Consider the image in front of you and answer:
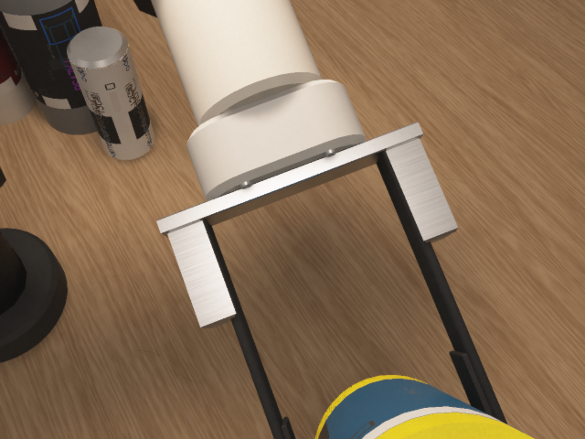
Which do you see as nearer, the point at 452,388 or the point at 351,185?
the point at 452,388

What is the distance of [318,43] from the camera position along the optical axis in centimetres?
73.4

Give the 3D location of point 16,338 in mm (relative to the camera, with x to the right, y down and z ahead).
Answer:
(-223, 97, 499)

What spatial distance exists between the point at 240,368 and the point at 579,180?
0.39 metres

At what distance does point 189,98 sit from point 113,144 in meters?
0.39

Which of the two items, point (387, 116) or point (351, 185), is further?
point (387, 116)

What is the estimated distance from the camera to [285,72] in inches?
8.96

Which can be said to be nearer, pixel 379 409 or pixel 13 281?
pixel 379 409

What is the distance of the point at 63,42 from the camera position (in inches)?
21.95

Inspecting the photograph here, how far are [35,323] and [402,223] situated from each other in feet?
1.22

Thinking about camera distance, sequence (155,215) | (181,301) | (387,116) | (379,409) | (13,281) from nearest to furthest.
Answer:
(379,409) < (13,281) < (181,301) < (155,215) < (387,116)

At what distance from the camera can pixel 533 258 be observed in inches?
22.64

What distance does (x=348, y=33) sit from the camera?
2.439 feet

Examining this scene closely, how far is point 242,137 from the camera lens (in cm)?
22.9

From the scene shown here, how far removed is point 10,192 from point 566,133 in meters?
0.58

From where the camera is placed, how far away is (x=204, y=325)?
0.23m

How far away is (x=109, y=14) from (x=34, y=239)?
0.35 m

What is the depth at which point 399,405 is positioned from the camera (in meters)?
0.18

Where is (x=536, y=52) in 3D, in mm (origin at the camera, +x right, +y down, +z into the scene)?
(287, -197, 726)

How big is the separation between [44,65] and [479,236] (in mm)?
440

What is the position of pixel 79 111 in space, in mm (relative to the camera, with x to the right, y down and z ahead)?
(-218, -110, 627)

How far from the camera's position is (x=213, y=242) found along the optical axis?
23.3cm

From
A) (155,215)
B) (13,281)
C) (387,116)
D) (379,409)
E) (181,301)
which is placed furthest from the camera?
(387,116)
